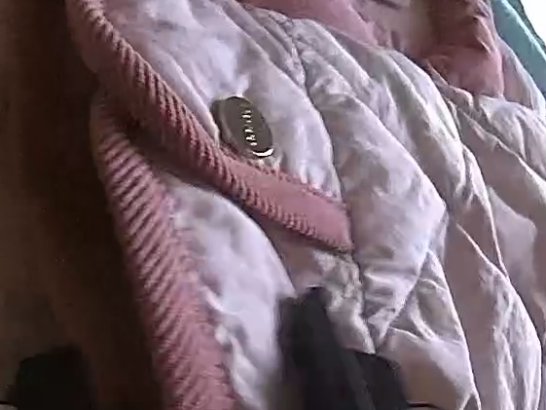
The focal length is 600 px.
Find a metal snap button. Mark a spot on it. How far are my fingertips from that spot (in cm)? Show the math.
Where the fingertips would meet: at (204, 320), depth ≈ 13.1 cm
Metal snap button: at (248, 126), depth ≈ 12.4 cm
Forward = object depth - fingertip depth = 12.4 - 13.1 = -0.7 cm
Right of the fingertips ≈ 0.9 cm
Down from the fingertips ≈ -4.3 cm
Straight-line distance = sqrt(forward^2 + right^2 + down^2) = sqrt((-0.7)^2 + 0.9^2 + (-4.3)^2) = 4.4 cm
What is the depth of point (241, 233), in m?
0.11
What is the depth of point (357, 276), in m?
0.13
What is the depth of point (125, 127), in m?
0.11
